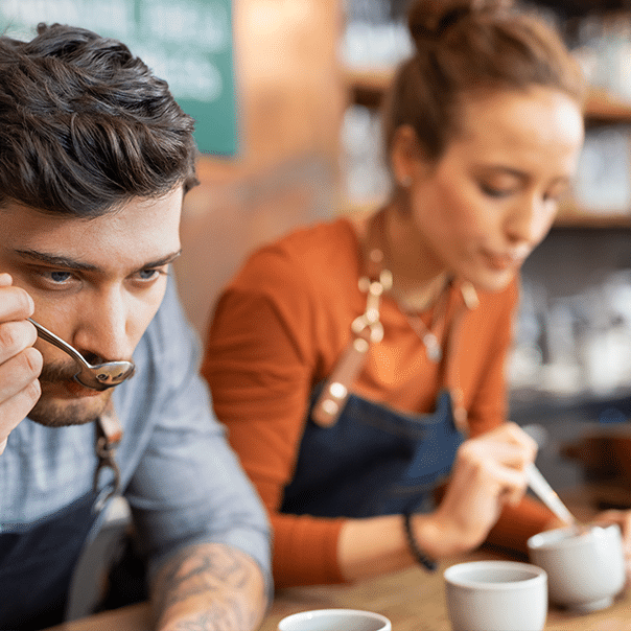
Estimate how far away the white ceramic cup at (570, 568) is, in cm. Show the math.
Edge pixels: (530, 561), (624, 561)
True span ≈ 11.4 cm
Apparent span = 624 − 530 = 94 px
Focal length ≈ 820 px
Depth = focal length × true span ÷ apparent span = 820 × 11.4 ÷ 94 = 99.4 cm
